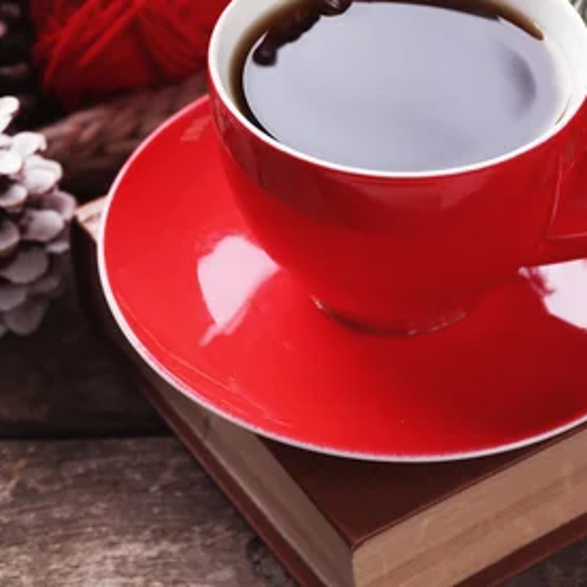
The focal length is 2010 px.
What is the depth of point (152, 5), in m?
0.551
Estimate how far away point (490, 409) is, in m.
0.459
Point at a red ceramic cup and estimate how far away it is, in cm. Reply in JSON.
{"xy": [451, 209], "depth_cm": 43.6}
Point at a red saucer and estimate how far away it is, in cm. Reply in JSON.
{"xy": [362, 373], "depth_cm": 47.2}
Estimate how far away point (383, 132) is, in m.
0.462
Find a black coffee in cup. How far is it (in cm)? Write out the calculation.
Position in the image: (403, 79)
Edges: (232, 71), (564, 84)
Size in the image = sqrt((564 - 232)^2 + (84 - 71)^2) = 332 px
Actual size ≈ 7.8 cm
Distance from the camera = focal length * actual size / size in the image = 2010 * 7.8 / 332 = 47.2 cm
